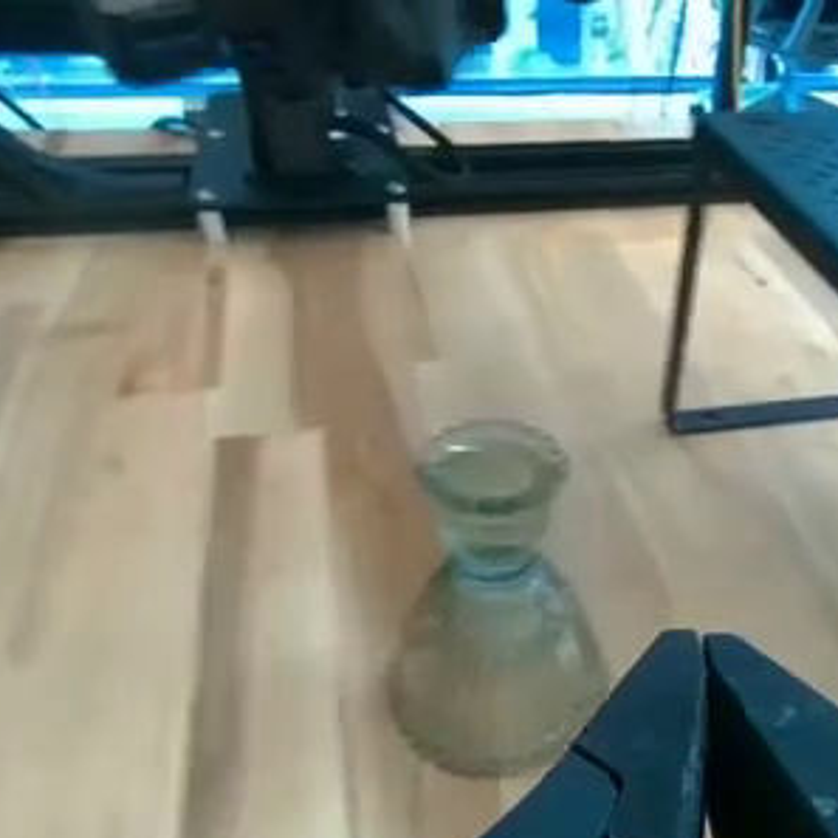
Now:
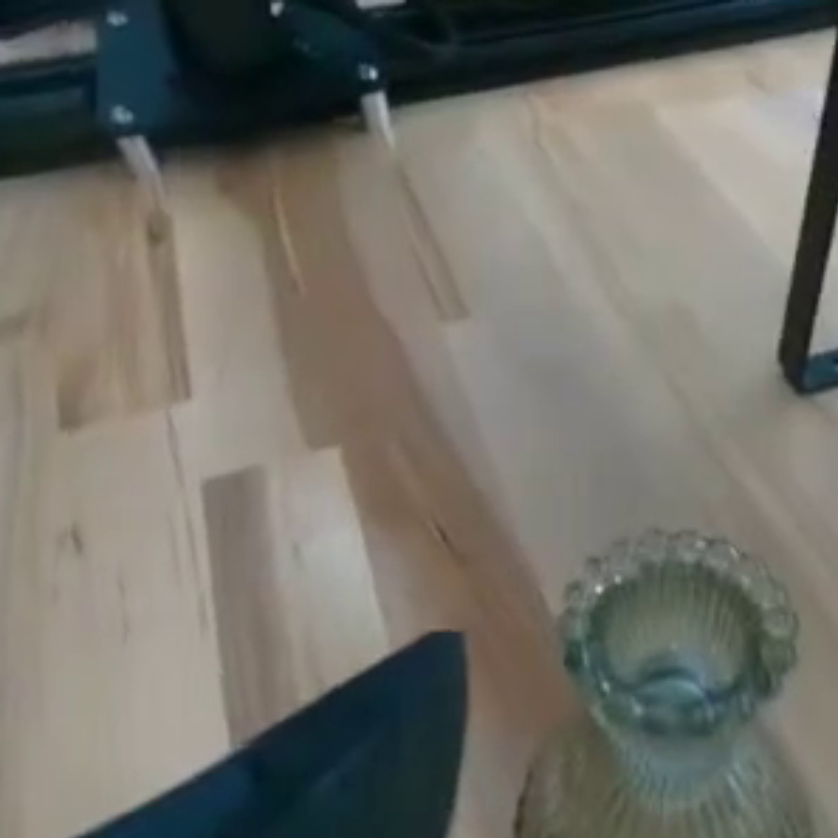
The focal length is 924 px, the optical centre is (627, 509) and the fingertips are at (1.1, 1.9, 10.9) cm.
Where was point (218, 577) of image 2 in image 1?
[216, 498]
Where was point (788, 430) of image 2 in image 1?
[659, 456]
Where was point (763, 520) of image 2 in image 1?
[624, 506]
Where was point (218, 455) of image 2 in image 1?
[232, 424]
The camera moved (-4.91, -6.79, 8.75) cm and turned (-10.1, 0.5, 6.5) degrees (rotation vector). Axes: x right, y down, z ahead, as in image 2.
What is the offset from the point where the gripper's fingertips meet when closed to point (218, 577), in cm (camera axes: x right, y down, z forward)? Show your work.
Same point in image 1: (216, 498)
Lens distortion: small
Corrected for the turn = (216, 498) rotated by (10.1, -0.5, -6.5) degrees = (193, 381)
Disparity in y = 381 - 577 = -196 px
Pixels from centre = 381 - 509 = -128 px
Depth = (focal length * move down - pixels from centre * move ahead) / disparity = (924 * (-6.79) - (-128) * 8.75) / (-196) = (-6273.96 - (-1120)) / (-196) = -5153.96 / (-196) = 26.3 cm
Right of the camera = (x - centre x) * depth / focal length = (218 - 627) * 26.3 / 924 = -11.6 cm
Down from the camera = (y - centre y) * depth / focal length = (577 - 509) * 26.3 / 924 = 1.9 cm
From the fingertips = (right, down, depth) - fingertips = (-11.6, 1.9, 26.3) - (1.1, 1.9, 10.9) = (-12.7, 0.0, 15.4) cm
Between the fingers? no
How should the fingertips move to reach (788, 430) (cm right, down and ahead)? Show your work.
Same point in image 1: (659, 456)
Lens distortion: small
Corrected for the turn = (659, 456) rotated by (10.1, -0.5, -6.5) degrees = (636, 287)
Disparity in x = 636 - 788 = -152 px
Pixels from centre = 636 - 627 = 9 px
Depth = (focal length * move right - pixels from centre * move ahead) / disparity = (924 * (-4.91) - 9 * 8.75) / (-152) = (-4536.84 - 78.75) / (-152) = -4615.59 / (-152) = 30.4 cm
Right of the camera = (x - centre x) * depth / focal length = (788 - 627) * 30.4 / 924 = 5.3 cm
Down from the camera = (y - centre y) * depth / focal length = (430 - 509) * 30.4 / 924 = -2.6 cm
From the fingertips = (right, down, depth) - fingertips = (5.3, -2.6, 30.4) - (1.1, 1.9, 10.9) = (4.2, -4.5, 19.5) cm
Between the fingers? no
